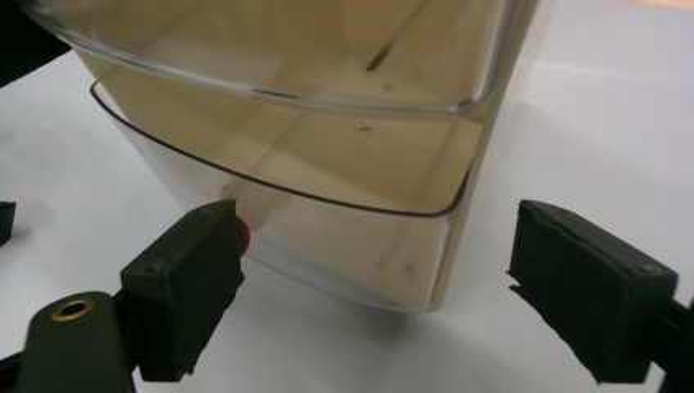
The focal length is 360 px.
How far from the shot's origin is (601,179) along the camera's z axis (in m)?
0.170

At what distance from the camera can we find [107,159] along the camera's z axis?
0.217 m

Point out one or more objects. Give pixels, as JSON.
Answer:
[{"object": "small red knob", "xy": [243, 236]}]

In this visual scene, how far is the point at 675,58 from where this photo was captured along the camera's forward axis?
21.8 centimetres

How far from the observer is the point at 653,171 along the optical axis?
170mm

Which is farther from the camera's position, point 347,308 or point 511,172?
point 511,172

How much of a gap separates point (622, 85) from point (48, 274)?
32.8cm

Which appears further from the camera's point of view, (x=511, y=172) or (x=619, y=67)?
(x=619, y=67)

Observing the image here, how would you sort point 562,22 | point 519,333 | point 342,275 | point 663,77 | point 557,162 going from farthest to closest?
point 562,22 > point 663,77 > point 557,162 > point 342,275 > point 519,333

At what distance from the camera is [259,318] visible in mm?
147

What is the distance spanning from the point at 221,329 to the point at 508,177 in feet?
0.493

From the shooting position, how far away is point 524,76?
0.720ft

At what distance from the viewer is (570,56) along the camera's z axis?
229 millimetres

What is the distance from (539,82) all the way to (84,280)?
0.271 metres

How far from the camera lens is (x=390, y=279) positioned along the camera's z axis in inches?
5.92

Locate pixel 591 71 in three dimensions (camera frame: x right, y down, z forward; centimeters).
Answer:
(15.3, -7.9, 21.9)

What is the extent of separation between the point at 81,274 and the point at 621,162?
0.269m

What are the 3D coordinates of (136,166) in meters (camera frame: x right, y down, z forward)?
(-0.124, -0.019, 0.211)
